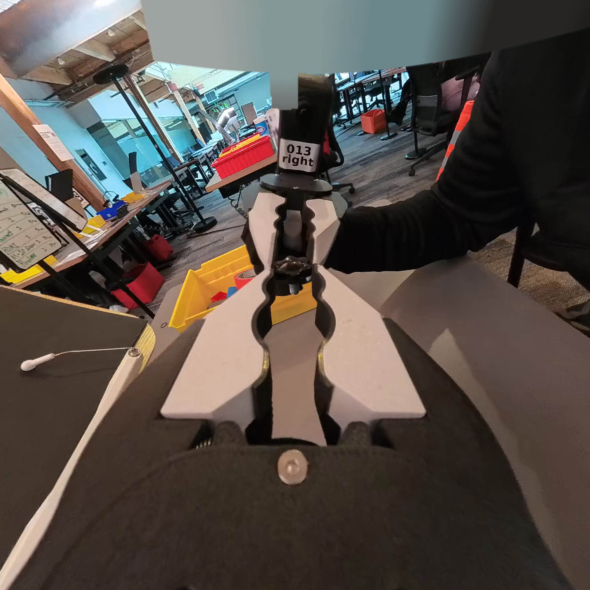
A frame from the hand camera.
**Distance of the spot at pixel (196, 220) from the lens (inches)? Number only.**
166.6

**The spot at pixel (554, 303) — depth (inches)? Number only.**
42.0

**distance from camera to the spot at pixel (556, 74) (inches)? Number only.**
8.6

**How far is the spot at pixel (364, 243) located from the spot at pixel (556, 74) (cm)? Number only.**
22.3

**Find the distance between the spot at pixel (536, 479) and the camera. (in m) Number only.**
0.222

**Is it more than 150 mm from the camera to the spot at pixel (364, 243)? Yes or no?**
yes

